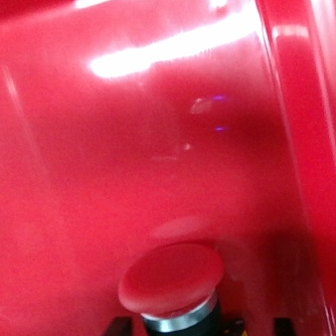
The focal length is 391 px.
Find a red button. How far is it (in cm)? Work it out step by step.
Location: (172, 284)
Edges: (118, 293), (223, 269)
Size in the image = sqrt((223 - 118)^2 + (293 - 269)^2) = 108 px
Real size ≈ 4.0 cm
Depth = focal length * real size / size in the image = 391 * 4.0 / 108 = 14.5 cm
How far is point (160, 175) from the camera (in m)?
0.15
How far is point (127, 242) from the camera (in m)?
0.16
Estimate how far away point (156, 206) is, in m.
0.15
